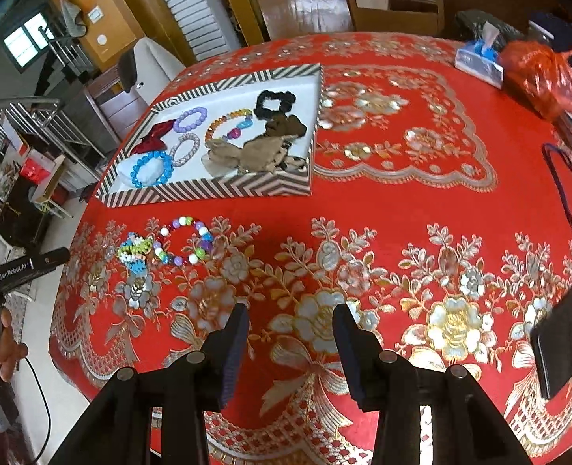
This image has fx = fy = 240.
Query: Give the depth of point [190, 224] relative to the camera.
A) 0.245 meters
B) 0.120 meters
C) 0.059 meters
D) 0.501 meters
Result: A
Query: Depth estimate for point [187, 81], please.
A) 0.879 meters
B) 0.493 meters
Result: B
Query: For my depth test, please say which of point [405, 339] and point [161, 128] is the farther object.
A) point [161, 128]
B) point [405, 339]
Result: A
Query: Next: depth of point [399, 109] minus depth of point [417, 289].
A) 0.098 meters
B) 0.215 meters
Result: A
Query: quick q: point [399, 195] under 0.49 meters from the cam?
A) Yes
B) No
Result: A
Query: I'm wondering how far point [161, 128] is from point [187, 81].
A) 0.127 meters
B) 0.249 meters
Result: B
